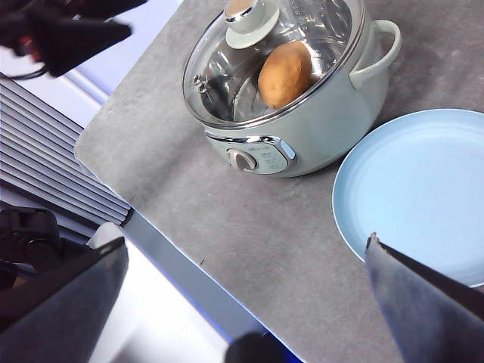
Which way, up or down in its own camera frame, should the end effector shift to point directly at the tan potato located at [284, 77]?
Up
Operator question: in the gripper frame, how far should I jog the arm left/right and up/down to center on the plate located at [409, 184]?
Right: 18.0 centimetres and down: 7.0 centimetres
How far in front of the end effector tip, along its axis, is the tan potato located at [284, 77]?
Approximately 33.2 centimetres
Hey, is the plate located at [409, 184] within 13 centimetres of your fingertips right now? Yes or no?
No
